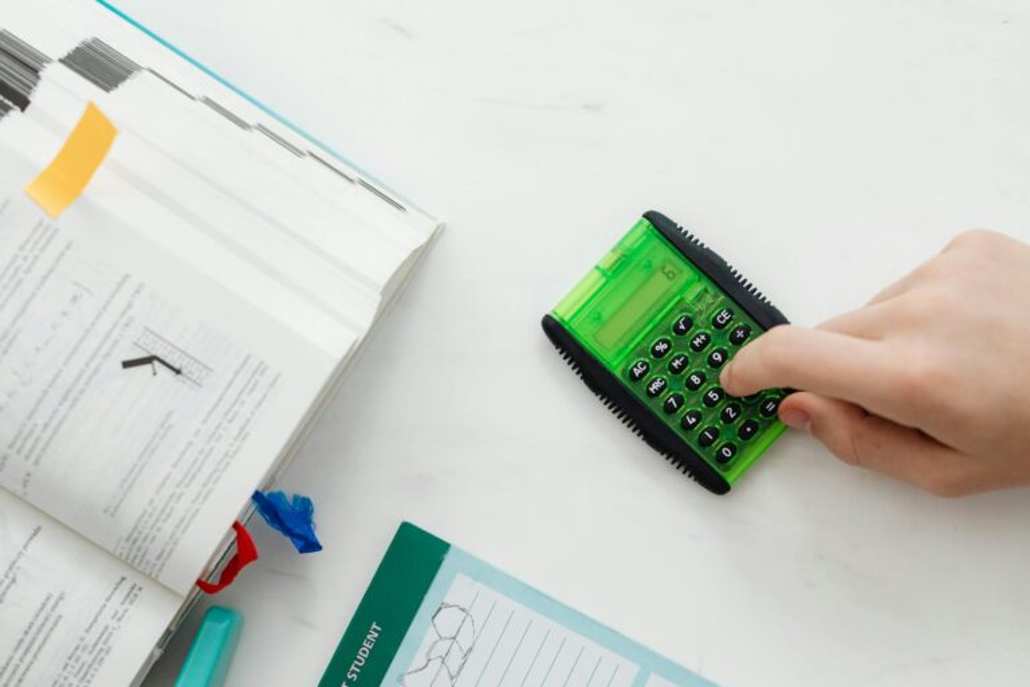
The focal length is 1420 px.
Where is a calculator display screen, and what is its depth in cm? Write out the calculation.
Location: (637, 307)
Edges: (602, 345), (676, 267)
Size in the image = sqrt((676 - 602)^2 + (345 - 267)^2) = 108 px
Physical size ≈ 4.3 cm
Distance = focal length * physical size / size in the image = 1420 * 4.3 / 108 = 56.5 cm
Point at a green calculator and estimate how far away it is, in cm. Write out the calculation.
Location: (672, 349)
Edges: (616, 244), (739, 478)
Size in the image = sqrt((739 - 616)^2 + (478 - 244)^2) = 264 px
Physical size ≈ 10.6 cm
Distance = focal length * physical size / size in the image = 1420 * 10.6 / 264 = 57.0 cm
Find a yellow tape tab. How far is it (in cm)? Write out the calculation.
Location: (74, 163)
Edges: (43, 209), (106, 117)
Size in the image = sqrt((106 - 43)^2 + (209 - 117)^2) = 112 px
Physical size ≈ 4.0 cm
Distance = focal length * physical size / size in the image = 1420 * 4.0 / 112 = 50.7 cm
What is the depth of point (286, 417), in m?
0.520
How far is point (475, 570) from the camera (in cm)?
57.8
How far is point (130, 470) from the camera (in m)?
0.523
